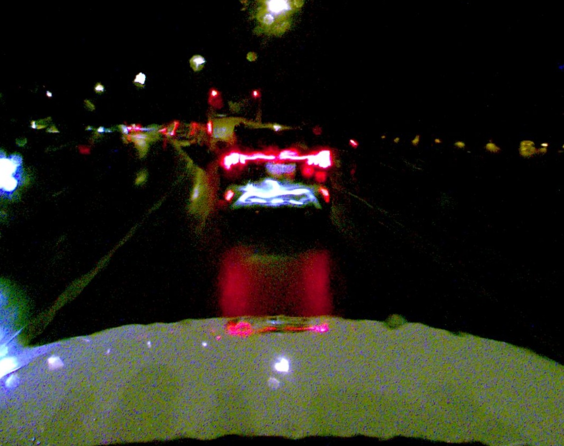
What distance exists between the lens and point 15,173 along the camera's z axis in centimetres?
693

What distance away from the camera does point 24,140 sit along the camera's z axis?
8619 millimetres

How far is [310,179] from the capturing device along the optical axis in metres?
7.25

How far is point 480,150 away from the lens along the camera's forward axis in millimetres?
13115

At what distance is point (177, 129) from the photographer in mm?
55911

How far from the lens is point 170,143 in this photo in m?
55.9

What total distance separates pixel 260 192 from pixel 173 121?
167 feet

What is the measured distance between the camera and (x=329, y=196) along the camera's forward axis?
23.9 ft

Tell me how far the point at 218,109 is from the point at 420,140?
31.6 ft

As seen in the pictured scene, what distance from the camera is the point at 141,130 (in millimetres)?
72718

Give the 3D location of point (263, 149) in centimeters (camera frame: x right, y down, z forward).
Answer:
(-28, -99, 712)

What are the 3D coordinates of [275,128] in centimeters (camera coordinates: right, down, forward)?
(-11, -130, 727)

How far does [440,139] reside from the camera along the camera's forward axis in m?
15.2

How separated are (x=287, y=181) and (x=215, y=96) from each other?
16.2 meters

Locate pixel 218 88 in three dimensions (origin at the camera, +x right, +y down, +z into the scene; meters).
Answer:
(-2.88, -5.80, 22.34)

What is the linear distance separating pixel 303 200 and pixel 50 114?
5.02 meters

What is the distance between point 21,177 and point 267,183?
336 centimetres

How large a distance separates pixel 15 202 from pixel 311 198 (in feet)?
13.0
